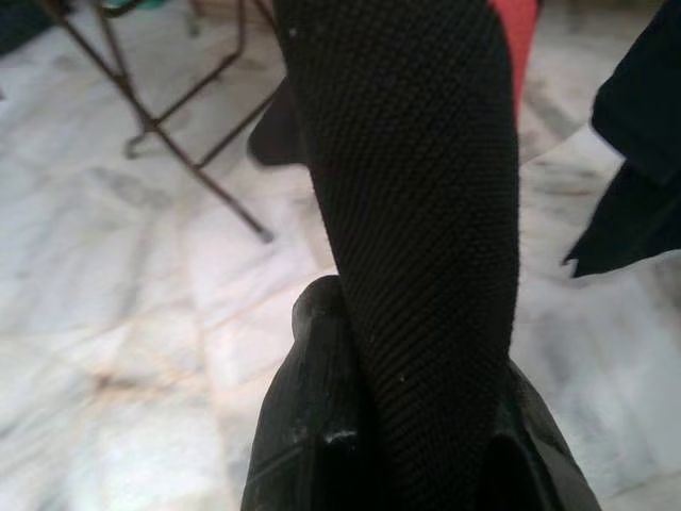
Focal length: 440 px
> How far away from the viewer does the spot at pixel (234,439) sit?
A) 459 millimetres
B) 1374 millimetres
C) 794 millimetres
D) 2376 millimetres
C
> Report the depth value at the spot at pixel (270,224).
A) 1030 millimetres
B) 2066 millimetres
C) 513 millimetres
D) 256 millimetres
A
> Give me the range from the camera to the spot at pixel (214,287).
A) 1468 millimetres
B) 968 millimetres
B
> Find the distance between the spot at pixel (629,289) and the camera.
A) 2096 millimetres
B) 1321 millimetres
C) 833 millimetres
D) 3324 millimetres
C
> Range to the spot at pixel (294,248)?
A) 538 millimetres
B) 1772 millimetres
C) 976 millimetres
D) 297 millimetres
C
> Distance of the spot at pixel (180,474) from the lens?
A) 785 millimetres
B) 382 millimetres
A
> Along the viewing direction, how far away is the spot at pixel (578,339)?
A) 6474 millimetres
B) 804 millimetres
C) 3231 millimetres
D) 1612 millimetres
B
